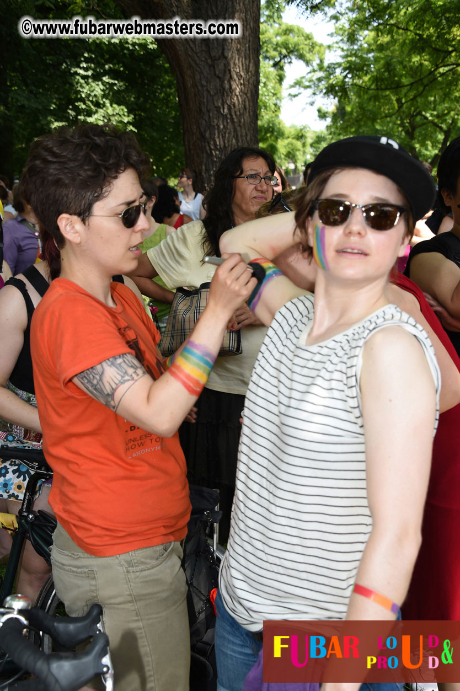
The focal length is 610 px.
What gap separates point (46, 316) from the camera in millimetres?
1727

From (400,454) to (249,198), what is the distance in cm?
247

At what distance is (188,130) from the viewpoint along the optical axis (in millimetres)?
6199

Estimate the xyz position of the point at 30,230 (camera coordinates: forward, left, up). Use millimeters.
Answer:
(6055, 1985, 1144)

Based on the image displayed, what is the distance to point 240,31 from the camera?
5.81m

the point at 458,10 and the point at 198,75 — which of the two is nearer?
the point at 198,75

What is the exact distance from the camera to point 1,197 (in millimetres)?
7672

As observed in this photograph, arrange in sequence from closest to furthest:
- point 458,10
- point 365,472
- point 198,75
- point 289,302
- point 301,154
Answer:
point 365,472 → point 289,302 → point 198,75 → point 458,10 → point 301,154

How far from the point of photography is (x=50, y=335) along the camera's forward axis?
1.70 m

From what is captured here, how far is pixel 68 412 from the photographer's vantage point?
175 centimetres

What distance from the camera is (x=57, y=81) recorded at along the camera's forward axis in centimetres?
1323

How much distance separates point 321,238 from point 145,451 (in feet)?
2.70

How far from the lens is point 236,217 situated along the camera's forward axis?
344 cm

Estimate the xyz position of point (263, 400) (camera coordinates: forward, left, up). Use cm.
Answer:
(154, -9, -14)

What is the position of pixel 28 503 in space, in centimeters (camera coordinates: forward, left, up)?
(253, 84, -65)

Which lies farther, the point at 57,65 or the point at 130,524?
the point at 57,65

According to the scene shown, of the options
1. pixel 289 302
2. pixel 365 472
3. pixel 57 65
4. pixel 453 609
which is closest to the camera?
pixel 365 472

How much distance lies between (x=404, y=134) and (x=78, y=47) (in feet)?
34.6

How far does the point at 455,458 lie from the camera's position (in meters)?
2.06

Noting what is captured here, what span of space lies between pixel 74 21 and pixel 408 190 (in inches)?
395

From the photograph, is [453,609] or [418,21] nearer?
[453,609]

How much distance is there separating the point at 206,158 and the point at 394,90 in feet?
23.8

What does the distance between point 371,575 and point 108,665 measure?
1.77 ft
